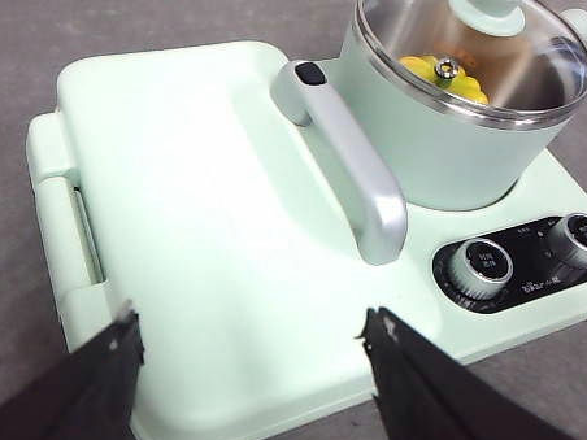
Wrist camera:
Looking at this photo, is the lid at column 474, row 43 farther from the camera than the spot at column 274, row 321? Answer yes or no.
yes
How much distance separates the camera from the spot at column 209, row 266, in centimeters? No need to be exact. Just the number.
31
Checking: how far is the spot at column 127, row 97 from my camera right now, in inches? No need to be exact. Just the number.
14
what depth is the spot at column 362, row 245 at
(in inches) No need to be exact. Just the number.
13
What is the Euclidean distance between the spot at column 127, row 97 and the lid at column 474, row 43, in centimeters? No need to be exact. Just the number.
23
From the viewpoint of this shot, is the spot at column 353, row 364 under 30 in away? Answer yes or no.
yes
